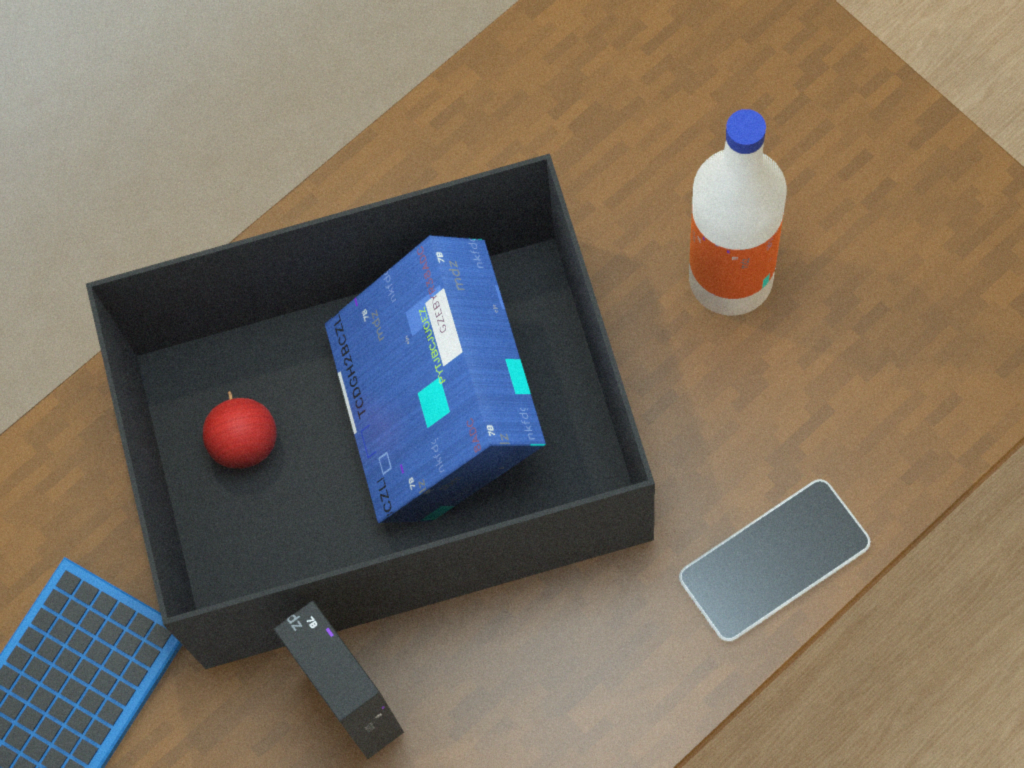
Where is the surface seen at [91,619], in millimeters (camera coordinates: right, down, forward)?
(-360, 202, 1818)

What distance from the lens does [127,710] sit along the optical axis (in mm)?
1793

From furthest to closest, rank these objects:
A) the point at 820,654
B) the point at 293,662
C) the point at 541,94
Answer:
1. the point at 820,654
2. the point at 541,94
3. the point at 293,662

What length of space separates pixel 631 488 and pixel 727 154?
0.892 feet

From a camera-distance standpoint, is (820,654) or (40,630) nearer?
(40,630)

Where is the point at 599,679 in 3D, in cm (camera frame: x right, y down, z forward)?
(7.4, 25.0, 179.2)

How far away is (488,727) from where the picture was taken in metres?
1.784

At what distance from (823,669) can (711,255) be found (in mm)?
882

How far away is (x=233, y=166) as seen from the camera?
98.23 inches

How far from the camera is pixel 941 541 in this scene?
255.8 centimetres

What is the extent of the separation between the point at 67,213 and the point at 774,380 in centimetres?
85.2

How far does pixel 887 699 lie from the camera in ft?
8.199

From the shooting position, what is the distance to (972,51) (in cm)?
277.3

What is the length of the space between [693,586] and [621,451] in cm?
13.6

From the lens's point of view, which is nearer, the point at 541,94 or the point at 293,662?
the point at 293,662

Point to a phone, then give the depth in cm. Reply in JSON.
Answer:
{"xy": [774, 560], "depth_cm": 180.9}

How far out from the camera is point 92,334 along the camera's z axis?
8.364 feet

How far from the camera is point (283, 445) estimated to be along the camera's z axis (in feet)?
6.152
